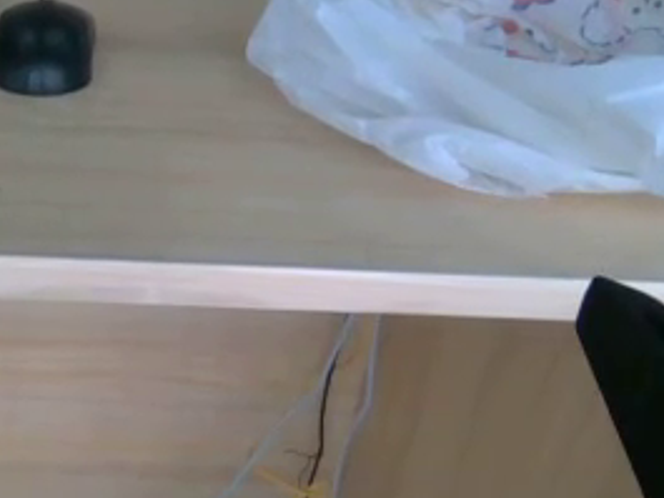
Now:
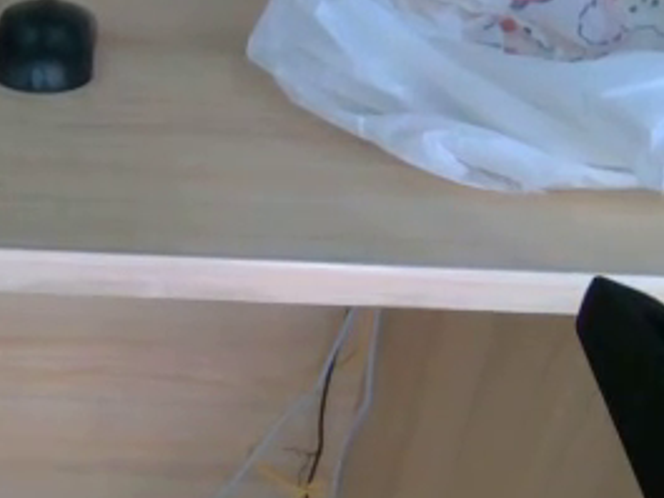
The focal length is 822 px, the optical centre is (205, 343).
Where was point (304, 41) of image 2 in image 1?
[304, 43]
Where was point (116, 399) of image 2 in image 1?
[116, 401]
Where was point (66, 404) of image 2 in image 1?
[65, 406]
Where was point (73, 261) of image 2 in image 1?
[71, 268]
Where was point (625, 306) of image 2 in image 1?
on the gripper
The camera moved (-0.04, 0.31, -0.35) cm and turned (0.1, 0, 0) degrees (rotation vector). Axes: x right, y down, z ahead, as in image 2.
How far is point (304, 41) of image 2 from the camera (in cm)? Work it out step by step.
In image 1: (304, 43)
Lens distortion: small
Without the rotation = (304, 43) rotated by (-0.1, 0, 0) degrees = (304, 45)
Shift in y = 45 − 41 = 4 px, too small to triangulate
Depth by eye ≈ 39.9 cm
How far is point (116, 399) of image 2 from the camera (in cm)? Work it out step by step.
In image 1: (116, 401)
Lens distortion: small
Without the rotation = (116, 401) rotated by (-0.1, 0, 0) degrees = (116, 402)
Shift in y = 402 − 399 = 3 px, too small to triangulate
Depth by eye ≈ 101.1 cm
